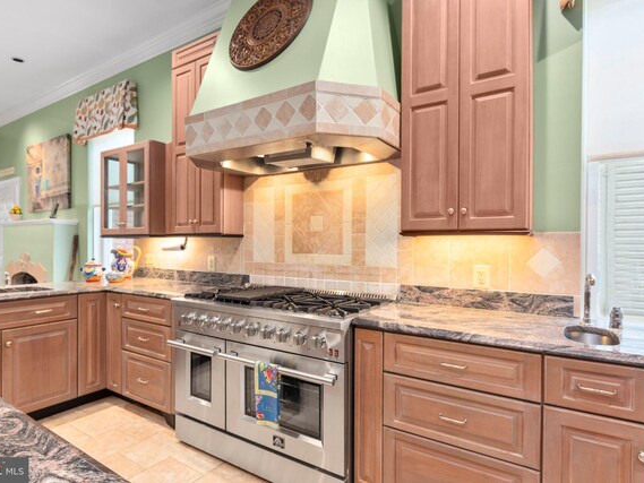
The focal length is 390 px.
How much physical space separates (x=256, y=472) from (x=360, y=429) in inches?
29.6

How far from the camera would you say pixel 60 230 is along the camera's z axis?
4535mm

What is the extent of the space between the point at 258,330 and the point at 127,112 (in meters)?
2.99

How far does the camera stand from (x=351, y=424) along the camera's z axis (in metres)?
1.99

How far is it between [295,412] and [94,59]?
419 centimetres

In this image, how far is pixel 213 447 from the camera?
2441 mm

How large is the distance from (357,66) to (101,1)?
2449 mm

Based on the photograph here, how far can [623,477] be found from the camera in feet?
4.59

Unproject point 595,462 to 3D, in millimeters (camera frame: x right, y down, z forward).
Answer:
(982, 792, 1439)

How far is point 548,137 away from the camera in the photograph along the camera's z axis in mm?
2071

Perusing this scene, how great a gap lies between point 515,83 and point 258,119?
1.31 m

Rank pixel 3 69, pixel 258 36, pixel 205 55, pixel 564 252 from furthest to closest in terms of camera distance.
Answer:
1. pixel 3 69
2. pixel 205 55
3. pixel 258 36
4. pixel 564 252

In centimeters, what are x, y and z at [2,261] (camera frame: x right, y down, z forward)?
(-447, 29, 541)

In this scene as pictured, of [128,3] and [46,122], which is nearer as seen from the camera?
[128,3]

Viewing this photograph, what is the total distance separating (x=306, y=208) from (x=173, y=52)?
5.81 ft

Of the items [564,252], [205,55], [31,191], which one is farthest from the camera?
[31,191]

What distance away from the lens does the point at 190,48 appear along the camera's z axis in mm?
3129

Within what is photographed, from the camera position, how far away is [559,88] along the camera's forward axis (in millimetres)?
2043

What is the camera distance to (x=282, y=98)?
2093 millimetres

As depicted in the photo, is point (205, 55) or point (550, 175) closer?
point (550, 175)

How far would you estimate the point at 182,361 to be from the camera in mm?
2574

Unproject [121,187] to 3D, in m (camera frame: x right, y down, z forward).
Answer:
(-1.80, -0.49, 3.49)

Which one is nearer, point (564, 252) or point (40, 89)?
point (564, 252)
